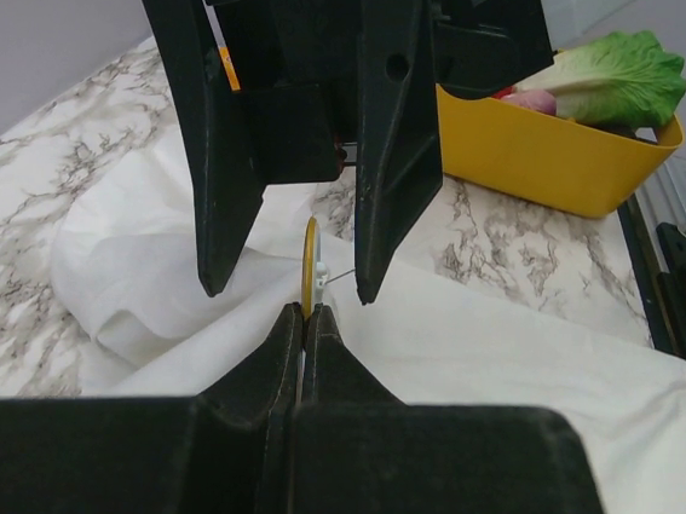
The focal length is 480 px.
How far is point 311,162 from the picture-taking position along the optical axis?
226mm

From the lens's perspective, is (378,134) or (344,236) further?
(344,236)

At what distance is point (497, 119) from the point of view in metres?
0.509

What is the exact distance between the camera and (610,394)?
0.408 metres

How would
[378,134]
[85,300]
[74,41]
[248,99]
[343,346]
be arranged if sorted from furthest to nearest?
[74,41] > [85,300] > [248,99] > [378,134] > [343,346]

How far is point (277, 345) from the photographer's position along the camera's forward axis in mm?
106

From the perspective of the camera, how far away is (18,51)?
19.59 inches

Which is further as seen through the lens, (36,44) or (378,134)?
(36,44)

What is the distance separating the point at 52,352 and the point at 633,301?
544mm

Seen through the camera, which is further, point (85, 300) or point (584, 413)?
point (584, 413)

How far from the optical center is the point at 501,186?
57.5 centimetres

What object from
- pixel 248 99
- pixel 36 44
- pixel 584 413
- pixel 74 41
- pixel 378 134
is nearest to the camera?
pixel 378 134

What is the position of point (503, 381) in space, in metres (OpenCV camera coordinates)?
(0.134, 0.104, 0.399)

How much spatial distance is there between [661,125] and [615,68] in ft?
0.278

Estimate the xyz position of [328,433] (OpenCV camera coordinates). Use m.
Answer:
(-0.001, 0.012, 0.032)

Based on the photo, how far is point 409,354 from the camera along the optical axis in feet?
1.307

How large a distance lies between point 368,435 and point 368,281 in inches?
5.16

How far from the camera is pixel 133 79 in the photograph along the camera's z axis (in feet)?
2.037

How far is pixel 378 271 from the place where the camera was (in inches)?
6.61

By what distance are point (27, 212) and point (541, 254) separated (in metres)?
0.523

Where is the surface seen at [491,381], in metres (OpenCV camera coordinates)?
(0.124, 0.104, 0.396)

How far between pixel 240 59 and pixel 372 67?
0.247 feet

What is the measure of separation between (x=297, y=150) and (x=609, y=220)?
1.682 ft
